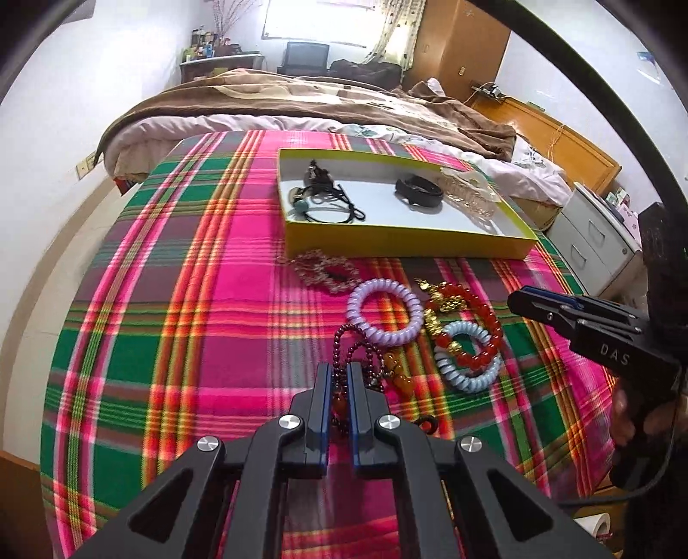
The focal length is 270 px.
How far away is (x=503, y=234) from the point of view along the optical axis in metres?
0.291

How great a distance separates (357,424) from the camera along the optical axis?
8.4 cm

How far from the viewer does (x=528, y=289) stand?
6.85 inches

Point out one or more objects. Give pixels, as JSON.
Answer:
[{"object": "lilac coil hair tie", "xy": [384, 311]}, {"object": "dark garnet bead strand", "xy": [346, 344]}]

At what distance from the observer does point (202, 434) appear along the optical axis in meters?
0.108

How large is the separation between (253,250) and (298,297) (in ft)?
0.185

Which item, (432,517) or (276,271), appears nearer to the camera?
(432,517)

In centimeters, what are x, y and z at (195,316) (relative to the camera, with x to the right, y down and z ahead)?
(-9.2, 1.0, 14.9)

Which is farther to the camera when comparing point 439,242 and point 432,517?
point 439,242

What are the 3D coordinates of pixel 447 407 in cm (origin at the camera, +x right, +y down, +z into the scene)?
(6.4, 6.4, 14.2)

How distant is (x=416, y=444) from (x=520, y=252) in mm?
275

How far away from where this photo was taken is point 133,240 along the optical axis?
0.582ft

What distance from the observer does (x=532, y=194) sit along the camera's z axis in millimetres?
804

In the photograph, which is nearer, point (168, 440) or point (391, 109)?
point (168, 440)

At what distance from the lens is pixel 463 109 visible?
127.4 cm

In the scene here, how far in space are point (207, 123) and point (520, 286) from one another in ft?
2.540

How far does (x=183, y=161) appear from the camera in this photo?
10.94 inches

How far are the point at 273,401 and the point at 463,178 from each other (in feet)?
1.126
